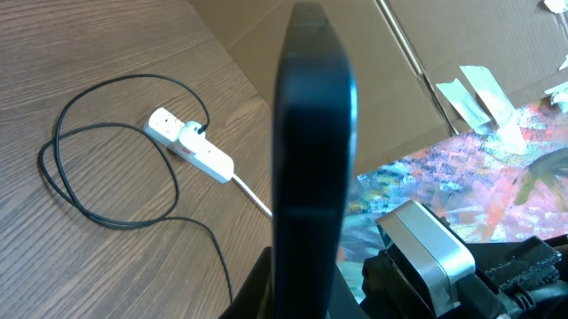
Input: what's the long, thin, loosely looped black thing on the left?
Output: a cable
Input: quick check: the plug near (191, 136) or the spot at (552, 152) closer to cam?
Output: The plug near (191, 136)
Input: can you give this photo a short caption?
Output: gripper view over a wooden surface with a power strip
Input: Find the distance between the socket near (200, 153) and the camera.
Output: 59.3 centimeters
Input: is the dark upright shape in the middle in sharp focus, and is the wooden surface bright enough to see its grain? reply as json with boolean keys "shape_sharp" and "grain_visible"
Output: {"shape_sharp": false, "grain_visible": true}
